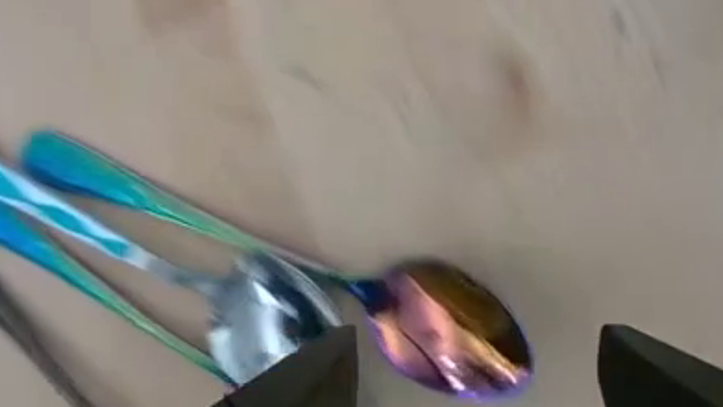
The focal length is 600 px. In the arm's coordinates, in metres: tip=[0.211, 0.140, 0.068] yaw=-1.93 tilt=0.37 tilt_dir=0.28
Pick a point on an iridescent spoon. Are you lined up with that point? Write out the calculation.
Iridescent spoon: pixel (450, 328)
Where the gripper would land: (508, 294)
Gap right in the image ~ -0.015 m
Gap up in the image ~ -0.008 m
Image right, in the arm's axes = (cos(yaw), sin(yaw)) = (cos(-1.93), sin(-1.93)) = (-0.352, -0.936)
Image up, in the arm's axes = (-sin(yaw), cos(yaw)) = (0.936, -0.352)
Move = gap right * image right + gap up * image up = -0.015 * (-0.352, -0.936) + (-0.008) * (0.936, -0.352) = (-0.002, 0.017) m
Target = tip + move = (0.211, 0.140) + (-0.002, 0.017) = (0.209, 0.157) m
Length of the move = sqrt((-0.002)**2 + 0.017**2) = 0.017 m
Lined up (within 0.02 m)? 0.017 < 0.02, so yes
